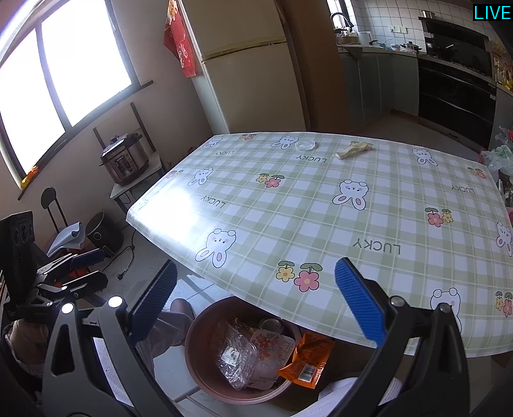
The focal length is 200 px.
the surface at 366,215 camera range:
35.5 cm
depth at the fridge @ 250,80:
82.1 cm
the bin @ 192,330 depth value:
37.2 cm
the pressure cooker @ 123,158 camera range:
90.2 cm
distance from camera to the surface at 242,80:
80.6 cm
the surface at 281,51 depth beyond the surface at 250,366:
50.5 cm
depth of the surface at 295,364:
26.4 cm
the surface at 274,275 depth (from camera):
32.3 cm
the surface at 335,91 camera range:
103.3 cm
